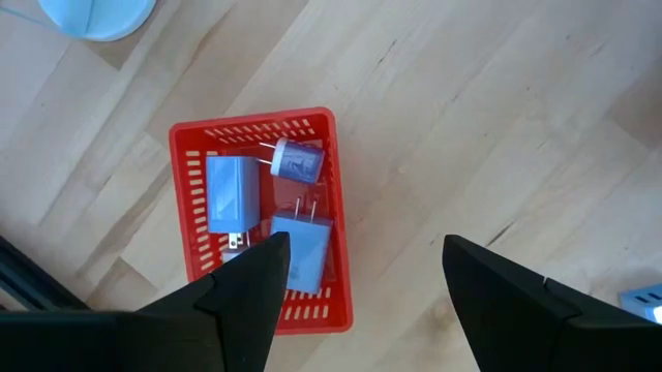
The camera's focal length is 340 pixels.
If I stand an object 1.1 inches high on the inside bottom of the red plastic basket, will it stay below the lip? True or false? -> true
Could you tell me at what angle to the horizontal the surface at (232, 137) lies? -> 76 deg
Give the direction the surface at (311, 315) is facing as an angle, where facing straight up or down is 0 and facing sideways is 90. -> 80 deg
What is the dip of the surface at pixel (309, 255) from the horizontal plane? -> 2 deg
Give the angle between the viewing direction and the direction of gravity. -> 7 deg
